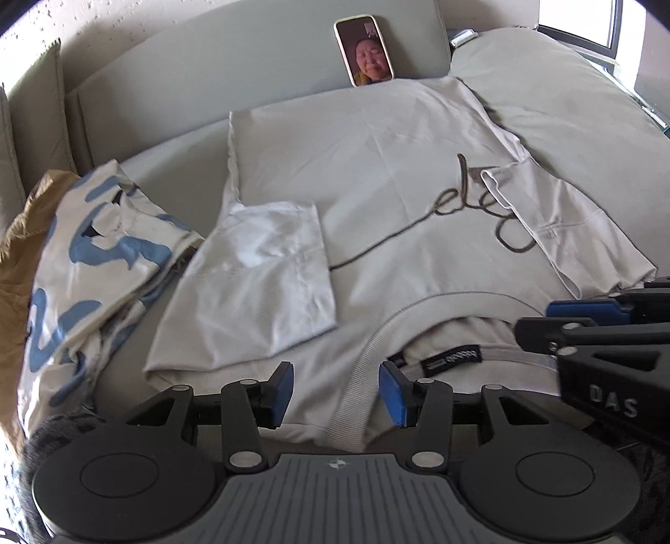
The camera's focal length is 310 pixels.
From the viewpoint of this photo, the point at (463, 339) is 0.18 meters away.
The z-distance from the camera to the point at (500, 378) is 0.16 meters.
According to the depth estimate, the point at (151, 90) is 0.50 meters from the camera.
